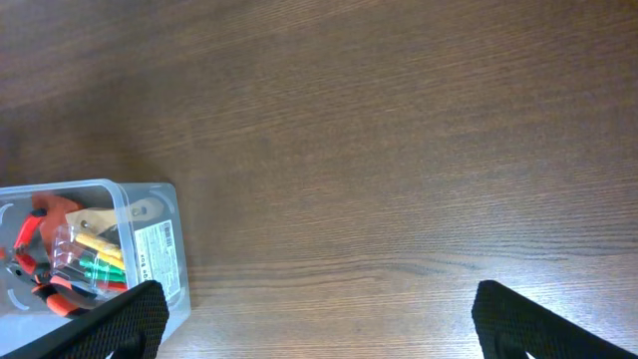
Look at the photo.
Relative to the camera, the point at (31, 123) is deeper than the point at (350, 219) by 78mm.
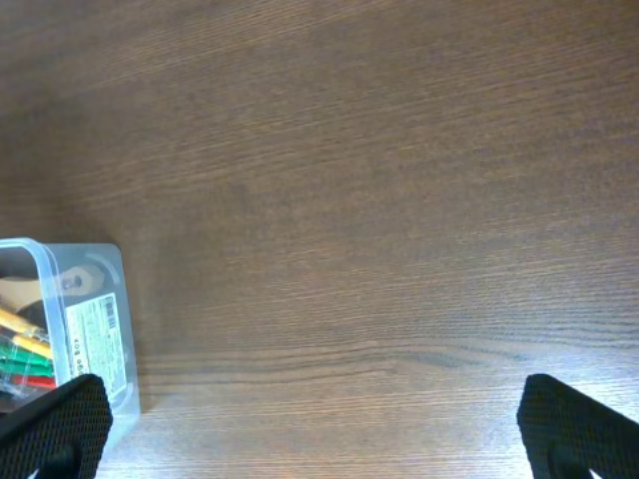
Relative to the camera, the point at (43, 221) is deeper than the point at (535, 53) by 81mm.
